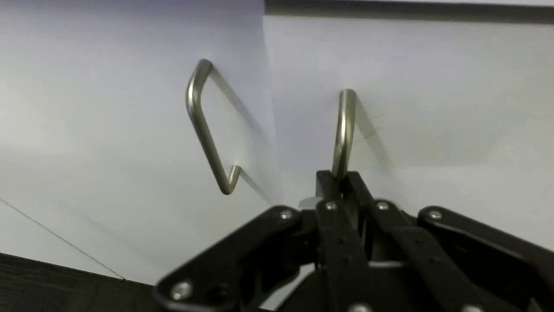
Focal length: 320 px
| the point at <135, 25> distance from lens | 17.6 cm |
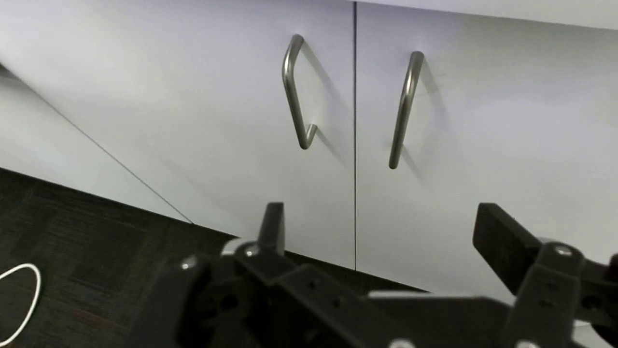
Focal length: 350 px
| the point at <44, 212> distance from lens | 119.8 cm |
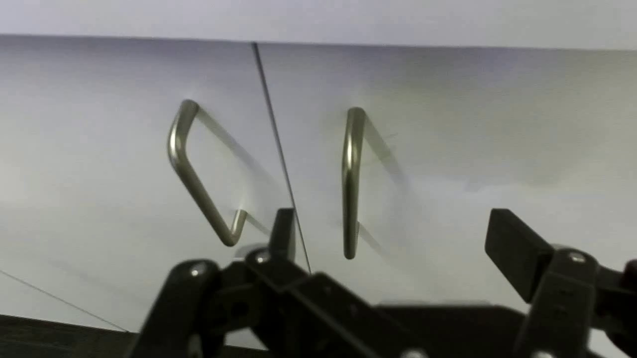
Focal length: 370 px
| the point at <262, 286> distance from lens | 10.5 cm |
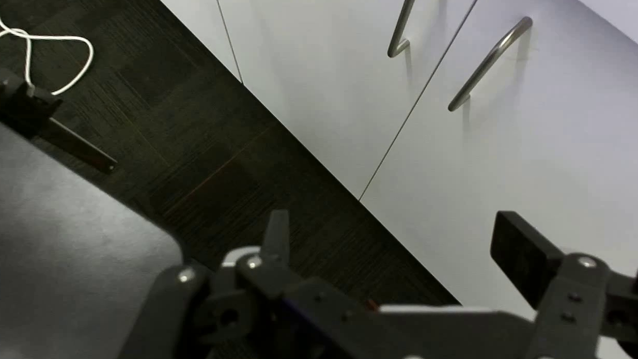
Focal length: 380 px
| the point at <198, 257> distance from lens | 106.8 cm |
